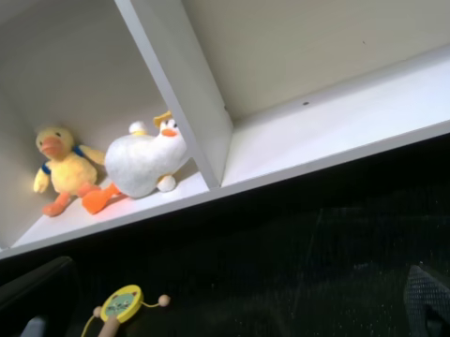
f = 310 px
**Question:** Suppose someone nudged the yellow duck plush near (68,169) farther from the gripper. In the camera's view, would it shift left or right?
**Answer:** Left.

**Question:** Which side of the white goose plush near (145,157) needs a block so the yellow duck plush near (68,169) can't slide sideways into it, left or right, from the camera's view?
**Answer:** Left.

